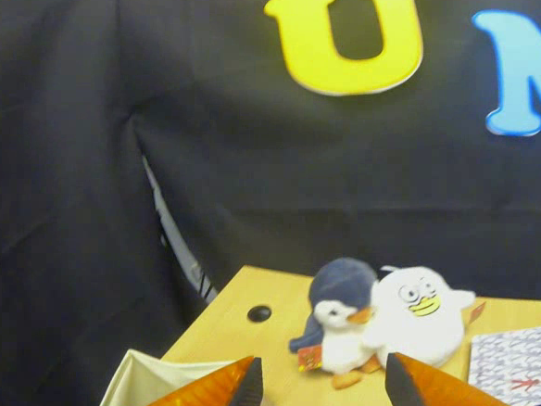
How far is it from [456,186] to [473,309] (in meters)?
0.273

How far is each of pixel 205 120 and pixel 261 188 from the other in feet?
0.843

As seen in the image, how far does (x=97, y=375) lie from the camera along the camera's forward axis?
0.722 m

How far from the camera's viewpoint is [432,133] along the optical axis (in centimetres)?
50.7

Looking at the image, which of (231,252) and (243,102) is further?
(231,252)

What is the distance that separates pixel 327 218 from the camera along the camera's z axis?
0.683 meters

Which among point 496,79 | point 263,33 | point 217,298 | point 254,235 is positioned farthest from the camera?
point 254,235

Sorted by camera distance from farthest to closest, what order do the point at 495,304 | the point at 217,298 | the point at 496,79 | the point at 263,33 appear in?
1. the point at 217,298
2. the point at 263,33
3. the point at 495,304
4. the point at 496,79

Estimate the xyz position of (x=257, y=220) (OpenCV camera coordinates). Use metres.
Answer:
(-0.033, 0.050, 0.784)

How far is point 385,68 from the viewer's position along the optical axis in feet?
1.661

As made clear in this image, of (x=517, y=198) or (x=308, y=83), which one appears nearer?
(x=517, y=198)

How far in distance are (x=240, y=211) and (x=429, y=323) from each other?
57.2cm

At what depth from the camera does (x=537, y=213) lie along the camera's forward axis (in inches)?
16.90

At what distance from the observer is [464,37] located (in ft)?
1.302

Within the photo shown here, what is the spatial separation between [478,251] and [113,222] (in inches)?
38.51

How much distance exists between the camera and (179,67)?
0.728m

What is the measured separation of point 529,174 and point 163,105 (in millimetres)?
913

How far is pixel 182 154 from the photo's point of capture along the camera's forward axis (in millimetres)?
835

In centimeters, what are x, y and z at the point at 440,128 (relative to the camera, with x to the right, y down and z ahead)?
(31.0, -17.3, 49.5)

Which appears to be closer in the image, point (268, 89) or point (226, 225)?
point (268, 89)

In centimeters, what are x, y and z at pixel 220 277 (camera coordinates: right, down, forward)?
(-17.2, 28.0, 98.4)

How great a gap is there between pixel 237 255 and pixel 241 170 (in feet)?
0.957

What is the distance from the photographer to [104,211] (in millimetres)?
823
